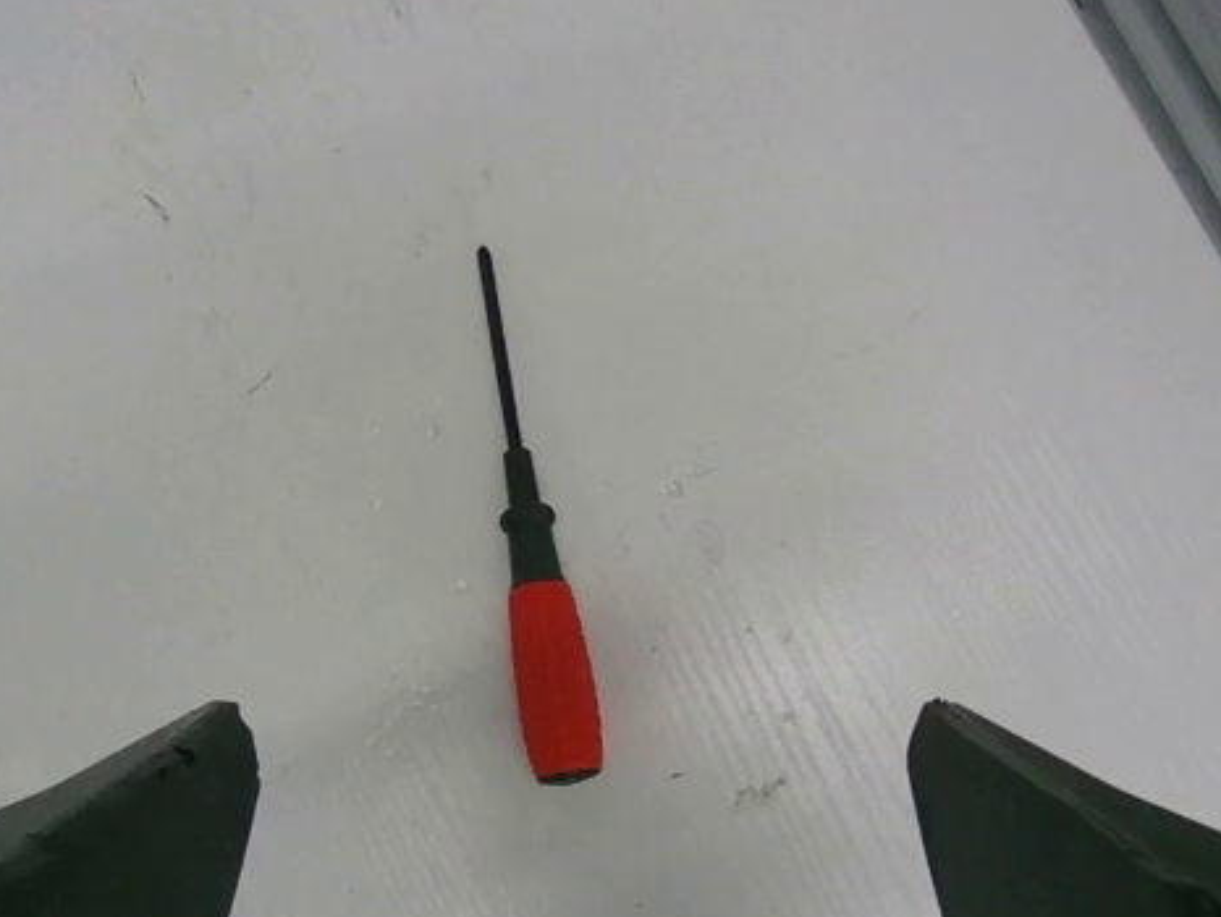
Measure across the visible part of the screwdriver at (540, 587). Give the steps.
Real span: about 16.6 cm
Endpoints: (488, 249), (570, 782)
Apparent span = sqrt((570 - 488)^2 + (782 - 249)^2) = 539 px
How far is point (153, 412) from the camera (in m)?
0.350
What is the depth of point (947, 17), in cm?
36.0
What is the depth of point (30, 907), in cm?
9.1
